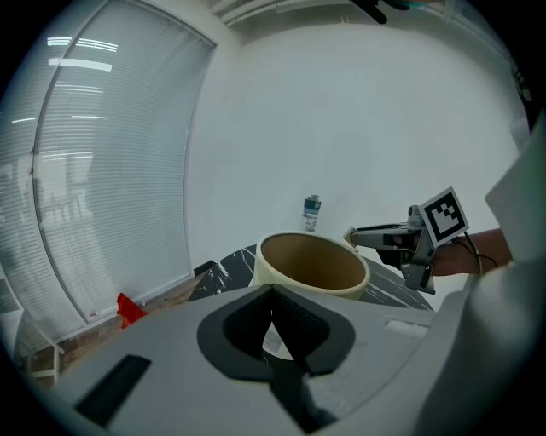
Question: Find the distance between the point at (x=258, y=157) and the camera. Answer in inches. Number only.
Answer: 35.1

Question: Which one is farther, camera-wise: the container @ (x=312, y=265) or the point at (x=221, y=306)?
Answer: container @ (x=312, y=265)

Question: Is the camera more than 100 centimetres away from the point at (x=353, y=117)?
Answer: no

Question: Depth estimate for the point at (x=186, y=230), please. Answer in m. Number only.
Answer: 1.030

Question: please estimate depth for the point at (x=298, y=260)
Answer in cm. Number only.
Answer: 28.3

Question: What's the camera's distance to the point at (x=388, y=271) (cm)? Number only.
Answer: 44.8

